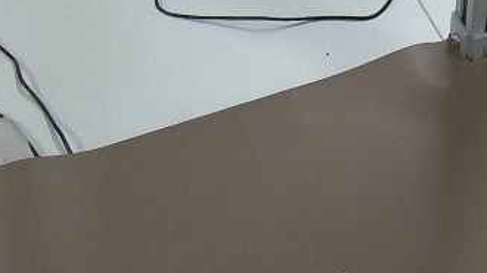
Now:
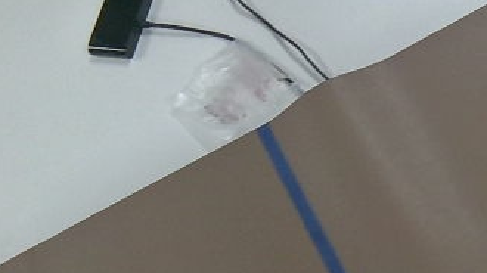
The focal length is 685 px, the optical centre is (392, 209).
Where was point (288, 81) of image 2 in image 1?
hidden
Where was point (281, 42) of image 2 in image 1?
[50, 126]
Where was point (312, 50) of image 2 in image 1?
[78, 139]
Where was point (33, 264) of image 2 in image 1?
out of view
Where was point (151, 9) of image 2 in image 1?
out of view
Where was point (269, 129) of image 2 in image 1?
out of view
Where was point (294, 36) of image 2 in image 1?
[66, 123]
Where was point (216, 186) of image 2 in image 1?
out of view
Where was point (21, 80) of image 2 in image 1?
out of view
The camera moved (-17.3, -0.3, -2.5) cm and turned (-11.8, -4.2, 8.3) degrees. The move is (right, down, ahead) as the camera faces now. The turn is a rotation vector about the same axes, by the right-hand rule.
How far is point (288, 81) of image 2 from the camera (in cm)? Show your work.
Same point in image 1: hidden, so can't triangulate
Depth by eye ≈ 61.3 cm
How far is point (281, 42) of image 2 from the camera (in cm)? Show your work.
Same point in image 1: (50, 126)
Lens distortion: small
Without the rotation = (50, 126) rotated by (11.8, 4.2, -8.3) degrees = (80, 31)
Parallax in x = 80 - 281 = -201 px
Pixels from centre = 80 - 392 = -312 px
Depth = (focal length × move right - pixels from centre × move ahead) / parallax = (685 × (-17.3) - (-312) × (-2.5)) / (-201) = (-11850.5 - 780) / (-201) = -12630.5 / (-201) = 62.8 cm
